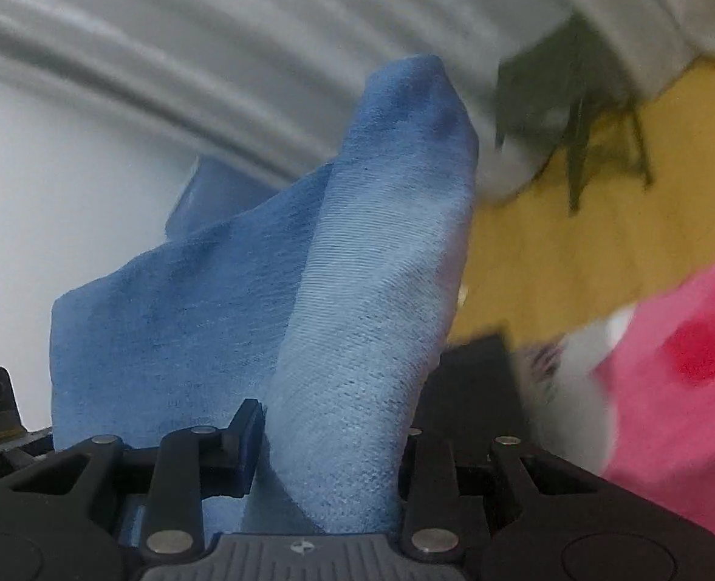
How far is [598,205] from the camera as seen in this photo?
92.0 centimetres

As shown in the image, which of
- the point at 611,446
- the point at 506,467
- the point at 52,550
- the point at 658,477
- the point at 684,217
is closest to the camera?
the point at 52,550

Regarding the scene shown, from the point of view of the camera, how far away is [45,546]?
1.71 inches

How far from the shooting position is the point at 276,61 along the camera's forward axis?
3.215 ft

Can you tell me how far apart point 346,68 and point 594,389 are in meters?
0.911

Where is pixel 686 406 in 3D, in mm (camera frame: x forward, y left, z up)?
(190, -179, -59)

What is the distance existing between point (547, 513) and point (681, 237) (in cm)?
89.2

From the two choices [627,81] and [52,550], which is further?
[627,81]

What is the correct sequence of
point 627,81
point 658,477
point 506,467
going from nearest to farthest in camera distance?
point 506,467
point 658,477
point 627,81

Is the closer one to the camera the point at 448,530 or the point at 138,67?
the point at 448,530

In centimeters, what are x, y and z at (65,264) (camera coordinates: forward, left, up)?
(94.5, 71.6, 7.0)

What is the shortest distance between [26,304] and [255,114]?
0.741 meters

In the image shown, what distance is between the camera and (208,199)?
1.145 meters

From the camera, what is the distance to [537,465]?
7.6cm

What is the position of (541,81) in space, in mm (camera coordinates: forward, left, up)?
(862, -416, 457)

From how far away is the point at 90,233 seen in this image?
1.016 m

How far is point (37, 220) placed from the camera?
920mm

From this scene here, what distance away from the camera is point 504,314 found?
1030mm

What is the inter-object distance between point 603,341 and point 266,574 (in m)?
0.278

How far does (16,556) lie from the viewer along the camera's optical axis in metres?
0.040

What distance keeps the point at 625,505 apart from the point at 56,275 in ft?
3.815

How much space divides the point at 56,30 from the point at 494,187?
1251 millimetres

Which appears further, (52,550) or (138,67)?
(138,67)
